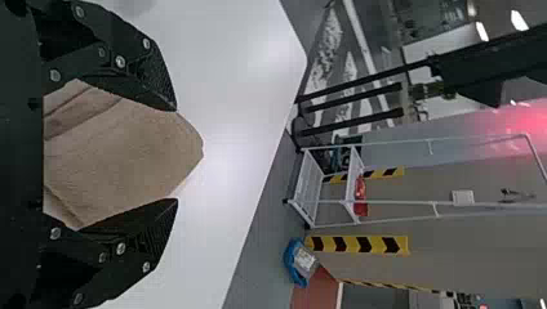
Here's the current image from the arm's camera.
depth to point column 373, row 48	641 cm.
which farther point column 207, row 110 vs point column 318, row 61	Point column 318, row 61.
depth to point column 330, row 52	373 cm.
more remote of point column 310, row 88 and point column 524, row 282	Point column 310, row 88.
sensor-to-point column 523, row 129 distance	211 cm.
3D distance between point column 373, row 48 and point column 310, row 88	430 cm.
